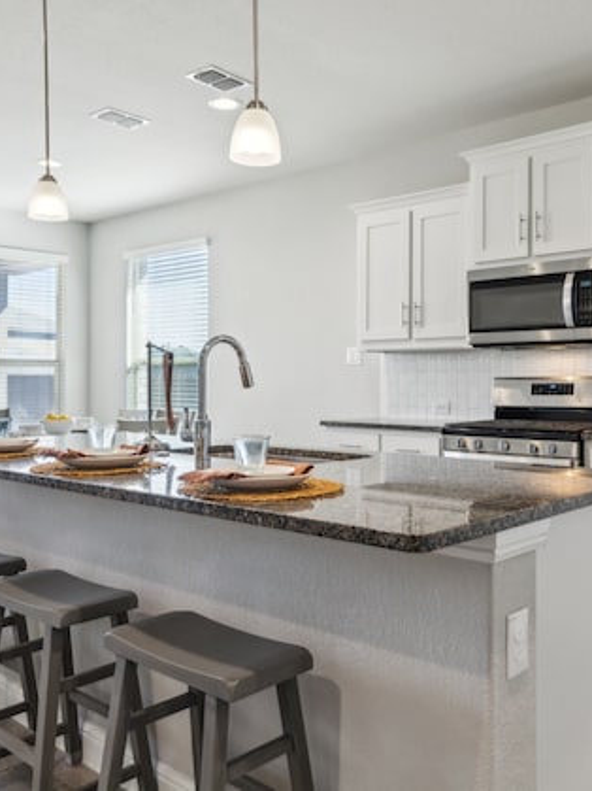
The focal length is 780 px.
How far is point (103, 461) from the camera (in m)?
2.117
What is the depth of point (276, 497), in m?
1.665
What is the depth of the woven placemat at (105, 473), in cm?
213.5
